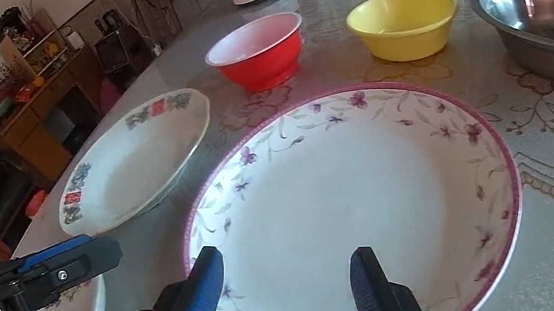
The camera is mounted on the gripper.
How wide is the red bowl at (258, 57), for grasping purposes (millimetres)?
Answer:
87 millimetres
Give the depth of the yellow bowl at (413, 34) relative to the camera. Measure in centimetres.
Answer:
25.9 centimetres
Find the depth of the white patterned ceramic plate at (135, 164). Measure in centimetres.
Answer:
34.7 centimetres
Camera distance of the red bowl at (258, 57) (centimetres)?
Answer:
31.3 centimetres
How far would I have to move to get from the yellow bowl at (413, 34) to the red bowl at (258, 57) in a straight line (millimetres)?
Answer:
146 millimetres
